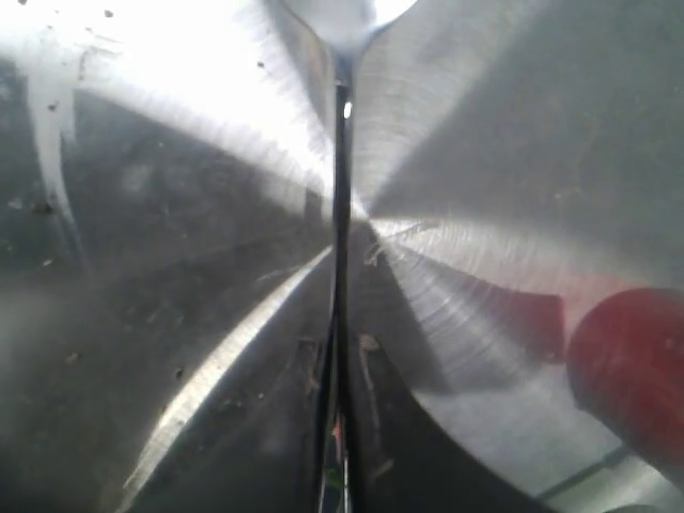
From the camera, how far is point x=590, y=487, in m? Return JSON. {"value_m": 0.146}
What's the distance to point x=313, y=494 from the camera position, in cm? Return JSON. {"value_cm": 6.2}
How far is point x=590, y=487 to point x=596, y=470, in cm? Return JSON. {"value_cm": 0.5}
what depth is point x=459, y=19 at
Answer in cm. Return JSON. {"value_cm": 12.2}
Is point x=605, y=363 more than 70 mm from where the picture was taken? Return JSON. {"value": true}
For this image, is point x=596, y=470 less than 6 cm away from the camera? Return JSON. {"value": false}
